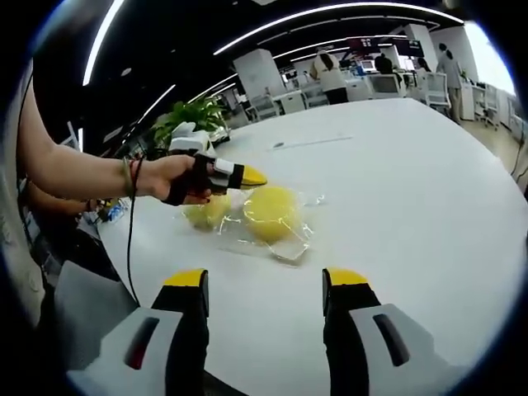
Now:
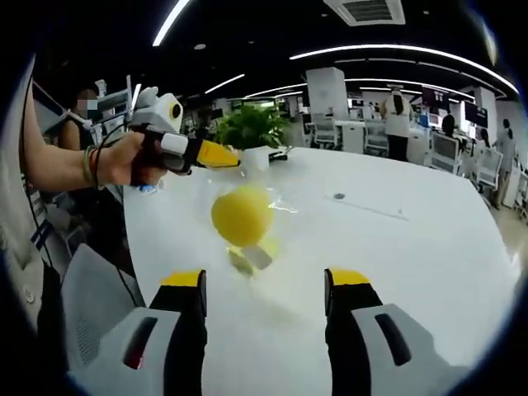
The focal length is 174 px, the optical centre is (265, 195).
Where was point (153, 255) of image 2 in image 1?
[131, 256]
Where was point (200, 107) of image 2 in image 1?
[144, 131]
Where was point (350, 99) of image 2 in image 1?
[283, 74]
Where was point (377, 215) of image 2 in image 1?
[318, 144]
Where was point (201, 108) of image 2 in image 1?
[145, 132]
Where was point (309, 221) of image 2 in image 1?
hidden
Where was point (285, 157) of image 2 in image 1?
[227, 138]
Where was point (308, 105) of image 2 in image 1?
[243, 92]
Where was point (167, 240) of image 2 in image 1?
[140, 240]
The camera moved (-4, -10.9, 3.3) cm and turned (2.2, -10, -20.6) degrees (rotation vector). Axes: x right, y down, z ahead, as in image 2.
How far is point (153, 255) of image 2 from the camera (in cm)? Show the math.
In image 1: (131, 256)
Lens distortion: too large to triangulate
Depth ~ 38.4 cm
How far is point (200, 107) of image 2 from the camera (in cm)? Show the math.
In image 1: (144, 131)
Lens distortion: too large to triangulate
Depth ~ 514.6 cm
